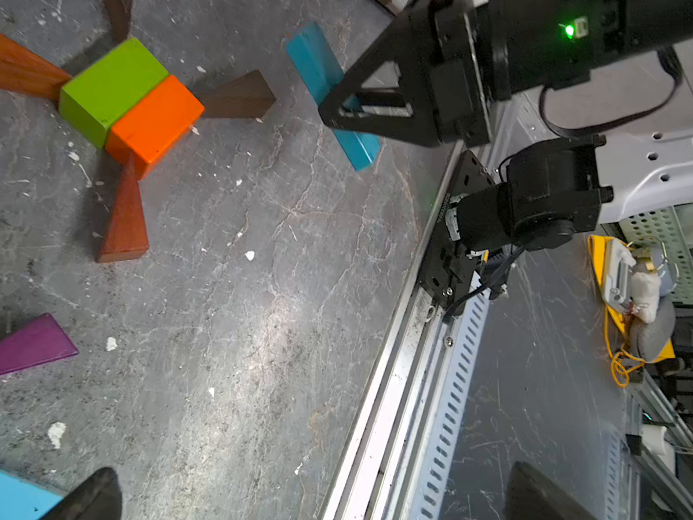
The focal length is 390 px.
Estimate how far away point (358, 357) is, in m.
0.35
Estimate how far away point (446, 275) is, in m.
0.42
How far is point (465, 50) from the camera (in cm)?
17.5
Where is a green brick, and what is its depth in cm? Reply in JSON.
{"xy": [123, 76], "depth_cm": 23.9}
